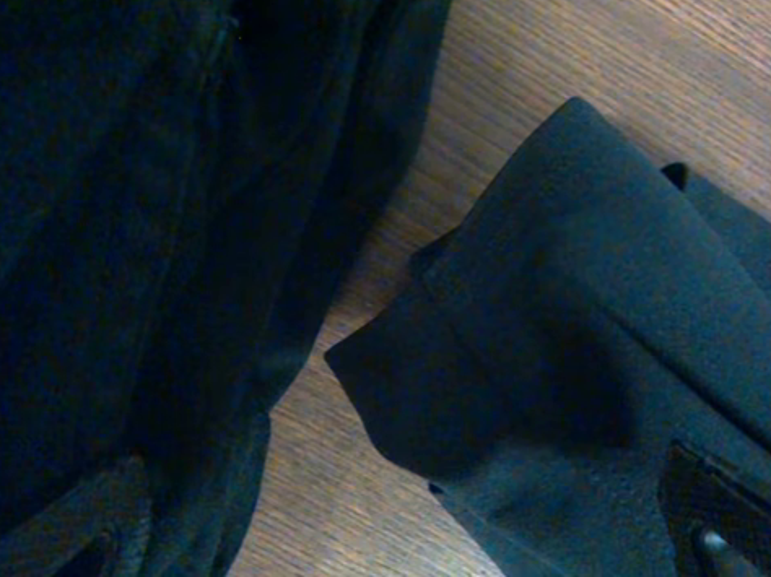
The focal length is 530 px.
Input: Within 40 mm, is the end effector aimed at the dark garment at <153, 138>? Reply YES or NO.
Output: NO
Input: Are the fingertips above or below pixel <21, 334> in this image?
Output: below
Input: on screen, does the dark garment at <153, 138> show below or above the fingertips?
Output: above
